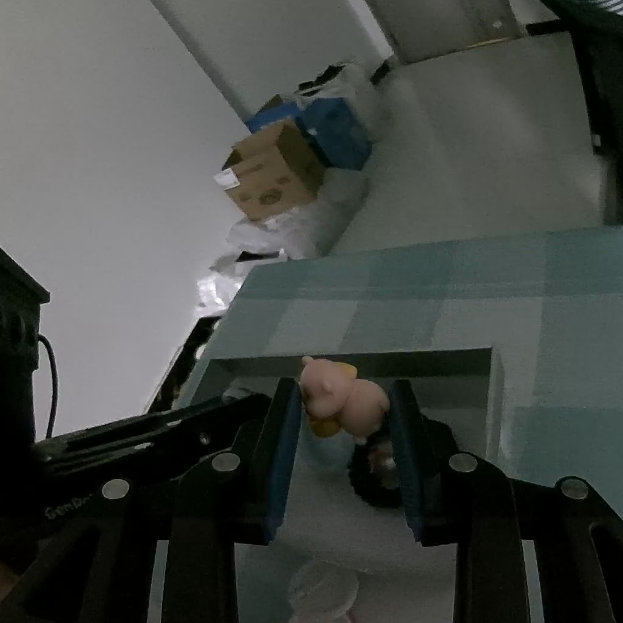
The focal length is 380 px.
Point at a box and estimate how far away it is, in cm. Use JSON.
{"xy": [269, 173], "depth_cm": 106.0}
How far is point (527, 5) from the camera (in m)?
1.482
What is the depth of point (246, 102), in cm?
127.2
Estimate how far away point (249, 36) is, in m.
1.253
